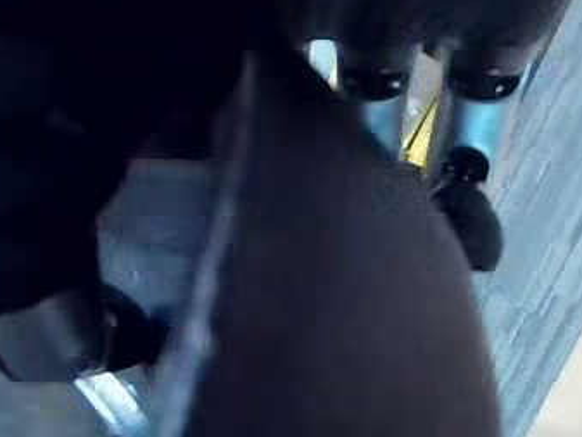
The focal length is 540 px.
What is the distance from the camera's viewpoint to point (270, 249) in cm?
6.4

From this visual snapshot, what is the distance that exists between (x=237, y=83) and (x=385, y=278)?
0.104ft

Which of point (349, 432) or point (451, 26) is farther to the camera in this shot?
point (451, 26)

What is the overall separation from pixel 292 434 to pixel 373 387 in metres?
0.013

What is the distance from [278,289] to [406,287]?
2.1cm

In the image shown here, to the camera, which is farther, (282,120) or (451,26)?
(451,26)

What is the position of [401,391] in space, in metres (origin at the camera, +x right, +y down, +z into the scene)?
(0.014, 0.022, 0.068)

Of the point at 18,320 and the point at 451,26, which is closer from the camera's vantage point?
the point at 18,320

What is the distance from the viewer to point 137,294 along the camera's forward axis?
0.111 meters

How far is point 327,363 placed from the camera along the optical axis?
0.206ft

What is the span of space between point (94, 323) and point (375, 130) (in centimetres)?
6.9

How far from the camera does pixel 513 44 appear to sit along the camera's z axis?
0.342ft

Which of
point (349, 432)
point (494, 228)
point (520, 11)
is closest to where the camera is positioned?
point (349, 432)

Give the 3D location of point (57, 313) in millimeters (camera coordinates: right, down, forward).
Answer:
(-33, 13, 75)

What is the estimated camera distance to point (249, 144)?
0.066 meters

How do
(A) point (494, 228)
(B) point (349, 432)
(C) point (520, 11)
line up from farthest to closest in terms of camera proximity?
(A) point (494, 228) → (C) point (520, 11) → (B) point (349, 432)

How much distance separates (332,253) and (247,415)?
0.076 feet

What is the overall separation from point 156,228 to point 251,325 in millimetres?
58

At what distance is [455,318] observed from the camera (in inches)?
3.10

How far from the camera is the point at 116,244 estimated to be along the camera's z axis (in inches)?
4.53

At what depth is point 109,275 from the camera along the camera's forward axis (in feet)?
0.374

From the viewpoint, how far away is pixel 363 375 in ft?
0.214

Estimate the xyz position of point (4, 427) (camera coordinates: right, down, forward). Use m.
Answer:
(-0.090, 0.065, 0.165)
